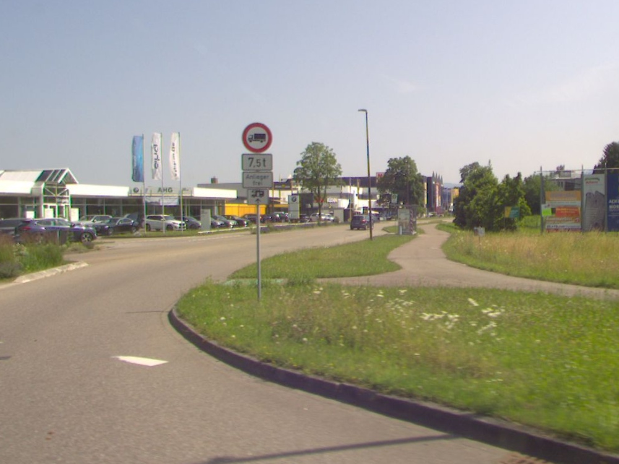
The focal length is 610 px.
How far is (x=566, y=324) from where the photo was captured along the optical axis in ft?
26.1

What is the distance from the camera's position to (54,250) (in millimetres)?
23049

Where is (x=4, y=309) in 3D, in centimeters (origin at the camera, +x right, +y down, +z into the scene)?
(-575, 141, 1251)

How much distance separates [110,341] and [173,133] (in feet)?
140

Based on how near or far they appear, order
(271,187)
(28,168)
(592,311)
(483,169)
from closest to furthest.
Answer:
(592,311) < (271,187) < (28,168) < (483,169)

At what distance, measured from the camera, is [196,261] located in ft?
83.5

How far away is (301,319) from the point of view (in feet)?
27.3

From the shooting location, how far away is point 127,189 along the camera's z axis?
237 feet

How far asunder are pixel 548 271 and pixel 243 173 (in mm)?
8767

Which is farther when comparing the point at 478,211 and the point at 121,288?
the point at 478,211

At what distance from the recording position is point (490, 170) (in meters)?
77.0

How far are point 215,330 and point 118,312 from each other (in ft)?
13.3

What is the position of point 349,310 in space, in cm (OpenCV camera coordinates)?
(52, 95, 773)

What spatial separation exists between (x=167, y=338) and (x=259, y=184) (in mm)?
4154

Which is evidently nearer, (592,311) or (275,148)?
(592,311)

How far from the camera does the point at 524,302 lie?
10.2 m

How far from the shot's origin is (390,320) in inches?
284

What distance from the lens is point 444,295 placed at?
11419 mm

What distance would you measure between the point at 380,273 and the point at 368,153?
2165cm

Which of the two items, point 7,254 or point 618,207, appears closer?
point 7,254

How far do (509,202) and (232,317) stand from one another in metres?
41.4

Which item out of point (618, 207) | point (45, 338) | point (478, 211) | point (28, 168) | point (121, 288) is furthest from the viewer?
point (28, 168)

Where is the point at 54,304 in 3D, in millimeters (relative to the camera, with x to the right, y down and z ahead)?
(-5127, 1419, 13230)
